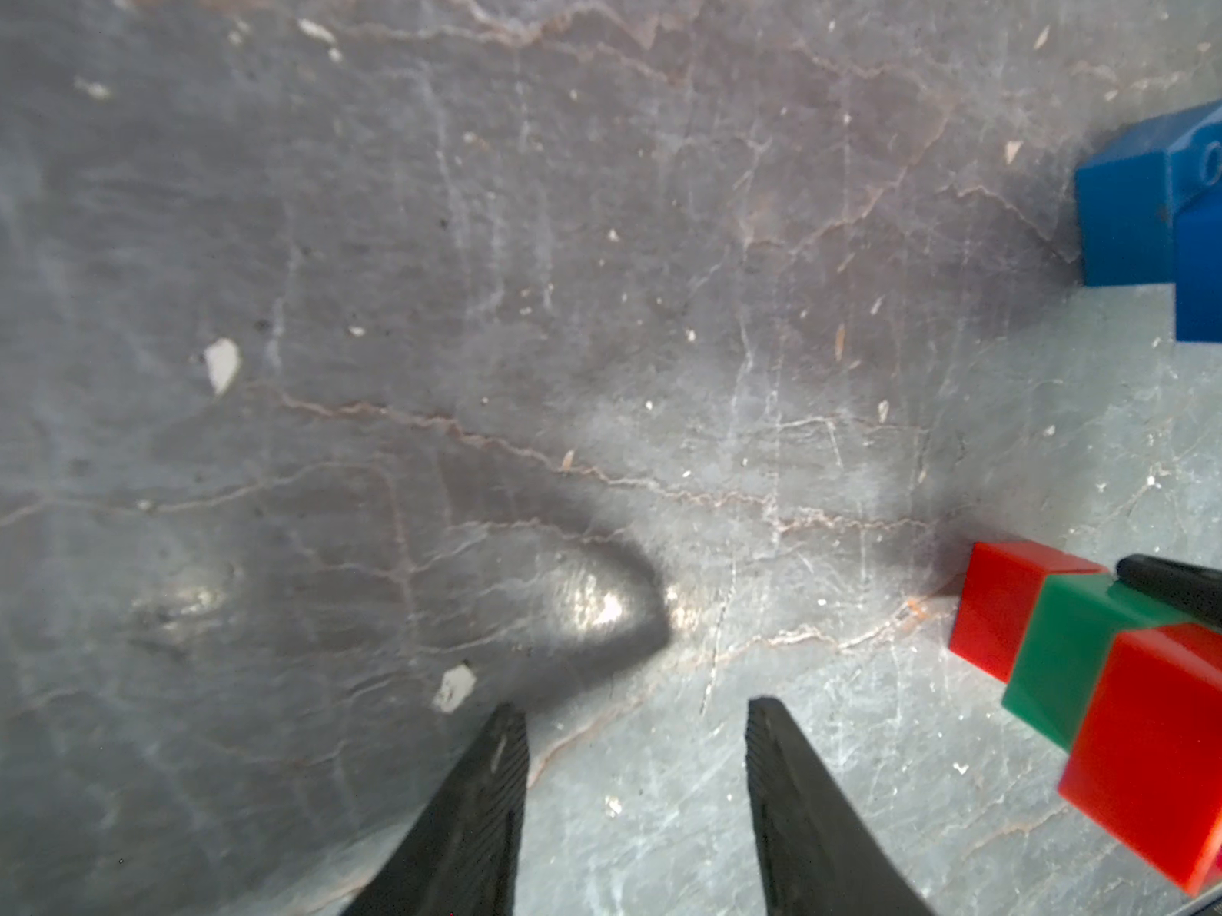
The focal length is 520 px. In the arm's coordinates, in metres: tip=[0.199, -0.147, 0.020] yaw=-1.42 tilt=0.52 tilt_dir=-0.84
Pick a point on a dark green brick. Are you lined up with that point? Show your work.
Dark green brick: at (1069, 656)
Going straight down, the gripper lands at: (609, 698)
Error right in the picture ≈ 0.099 m
Error up in the picture ≈ 0.001 m
Picture right, in the arm's axes = (cos(yaw), sin(yaw)) = (cos(-1.42), sin(-1.42)) = (0.150, -0.989)
Picture up, in the arm's axes = (-sin(yaw), cos(yaw)) = (0.989, 0.150)
Move = error right × picture right + error up × picture up = 0.099 × (0.150, -0.989) + 0.001 × (0.989, 0.150) = (0.016, -0.098) m
Target = tip + move = (0.199, -0.147) + (0.016, -0.098) = (0.215, -0.245) m
Length of the move = √(0.016² + (-0.098)²) = 0.099 m
Lined up (within 0.02 m)? 0.099 ≥ 0.02, so no
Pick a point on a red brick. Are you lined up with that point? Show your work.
Red brick: at (1007, 610)
Going straight down, the gripper lands at: (609, 698)
Error right in the picture ≈ 0.109 m
Error up in the picture ≈ 0.000 m
Picture right, in the arm's axes = (cos(yaw), sin(yaw)) = (cos(-1.42), sin(-1.42)) = (0.150, -0.989)
Picture up, in the arm's axes = (-sin(yaw), cos(yaw)) = (0.989, 0.150)
Move = error right × picture right + error up × picture up = 0.109 × (0.150, -0.989) + 0.000 × (0.989, 0.150) = (0.016, -0.108) m
Target = tip + move = (0.199, -0.147) + (0.016, -0.108) = (0.215, -0.255) m
Length of the move = √(0.016² + (-0.108)²) = 0.109 m
Lined up (within 0.02 m)? 0.109 ≥ 0.02, so no
